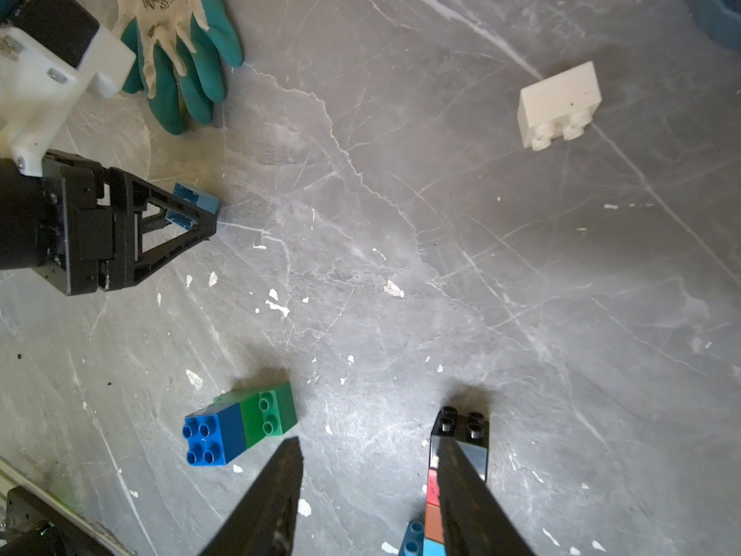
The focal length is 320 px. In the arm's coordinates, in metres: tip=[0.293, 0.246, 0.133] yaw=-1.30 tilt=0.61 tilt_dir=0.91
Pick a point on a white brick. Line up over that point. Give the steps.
White brick: pixel (557, 106)
Spot straight below the gripper: (437, 359)
Error right in the picture ≈ 0.064 m
Error up in the picture ≈ 0.131 m
Picture right, in the arm's axes = (cos(yaw), sin(yaw)) = (cos(-1.30), sin(-1.30)) = (0.267, -0.964)
Picture up, in the arm's axes = (-sin(yaw), cos(yaw)) = (0.964, 0.267)
Move = error right · picture right + error up · picture up = 0.064 · (0.267, -0.964) + 0.131 · (0.964, 0.267) = (0.143, -0.027) m
Target = tip + move = (0.293, 0.246) + (0.143, -0.027) = (0.436, 0.219) m
Distance to move = √(0.143² + (-0.027)²) = 0.146 m
Already lined up (within 0.02 m)? 0.146 ≥ 0.02, so no
